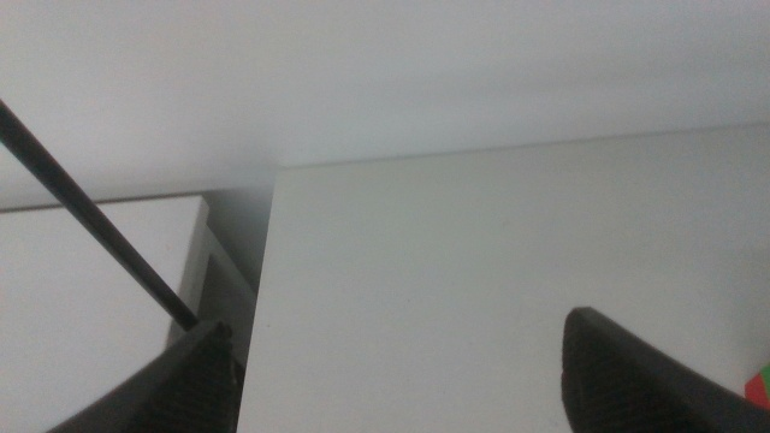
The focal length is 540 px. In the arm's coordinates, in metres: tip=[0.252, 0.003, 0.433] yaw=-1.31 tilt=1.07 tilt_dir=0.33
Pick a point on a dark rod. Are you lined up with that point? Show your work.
Dark rod: at (90, 209)
Spot straight below the gripper: below the image
Error right in the image ≈ -0.251 m
Error up in the image ≈ 0.221 m
Image right, in the arm's axes = (cos(yaw), sin(yaw)) = (cos(-1.31), sin(-1.31)) = (0.258, -0.966)
Image up, in the arm's axes = (-sin(yaw), cos(yaw)) = (0.966, 0.258)
Move = error right · image right + error up · image up = -0.251 · (0.258, -0.966) + 0.221 · (0.966, 0.258) = (0.149, 0.299) m
Target = tip + move = (0.252, 0.003) + (0.149, 0.299) = (0.401, 0.302) m
Length of the move = √(0.149² + 0.299²) = 0.334 m
Lined up (within 0.02 m)? 0.334 ≥ 0.02, so no
